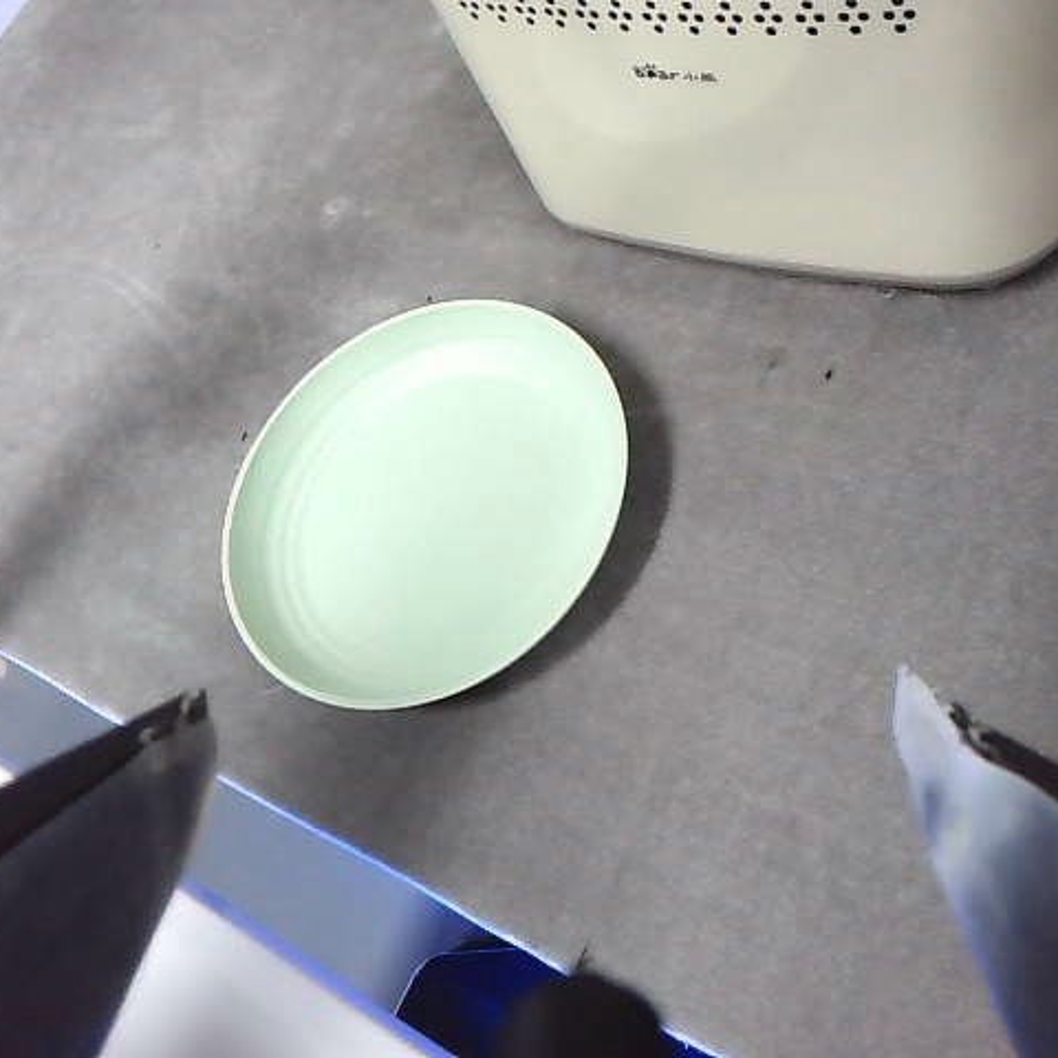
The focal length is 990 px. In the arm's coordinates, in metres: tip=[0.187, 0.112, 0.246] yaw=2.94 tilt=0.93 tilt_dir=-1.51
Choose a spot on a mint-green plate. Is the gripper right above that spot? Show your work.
Mint-green plate: at (428, 494)
Spot straight below the gripper: (794, 942)
Error right in the image ≈ -0.144 m
Error up in the image ≈ 0.192 m
Image right, in the arm's axes = (cos(yaw), sin(yaw)) = (cos(2.94), sin(2.94)) = (-0.980, 0.200)
Image up, in the arm's axes = (-sin(yaw), cos(yaw)) = (-0.200, -0.980)
Move = error right * image right + error up * image up = -0.144 * (-0.980, 0.200) + 0.192 * (-0.200, -0.980) = (0.103, -0.217) m
Target = tip + move = (0.187, 0.112) + (0.103, -0.217) = (0.290, -0.105) m
Length of the move = sqrt(0.103^2 + (-0.217)^2) = 0.240 m
Lined up (within 0.02 m)? 0.240 >= 0.02, so no
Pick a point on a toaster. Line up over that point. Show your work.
Toaster: at (893, 142)
Spot straight below the gripper: (794, 942)
Error right in the image ≈ 0.070 m
Error up in the image ≈ 0.232 m
Image right, in the arm's axes = (cos(yaw), sin(yaw)) = (cos(2.94), sin(2.94)) = (-0.980, 0.200)
Image up, in the arm's axes = (-sin(yaw), cos(yaw)) = (-0.200, -0.980)
Move = error right * image right + error up * image up = 0.070 * (-0.980, 0.200) + 0.232 * (-0.200, -0.980) = (-0.115, -0.213) m
Target = tip + move = (0.187, 0.112) + (-0.115, -0.213) = (0.072, -0.101) m
Length of the move = sqrt((-0.115)^2 + (-0.213)^2) = 0.242 m
Lined up already (within 0.02 m)? 0.242 >= 0.02, so no
